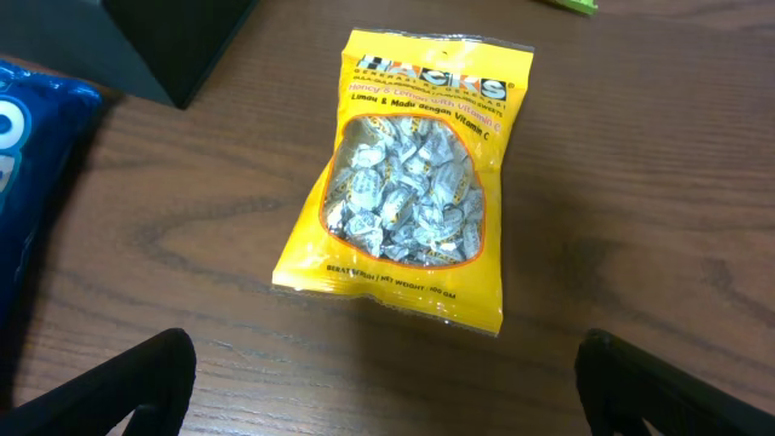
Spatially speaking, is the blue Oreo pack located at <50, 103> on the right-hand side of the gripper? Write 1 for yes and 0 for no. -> 0
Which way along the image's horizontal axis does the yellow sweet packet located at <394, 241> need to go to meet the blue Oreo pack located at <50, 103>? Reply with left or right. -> Left
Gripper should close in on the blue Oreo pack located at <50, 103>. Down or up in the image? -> Up
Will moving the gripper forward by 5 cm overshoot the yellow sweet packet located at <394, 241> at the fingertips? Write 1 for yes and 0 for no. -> 0
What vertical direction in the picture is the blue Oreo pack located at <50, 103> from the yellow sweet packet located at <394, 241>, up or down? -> Up
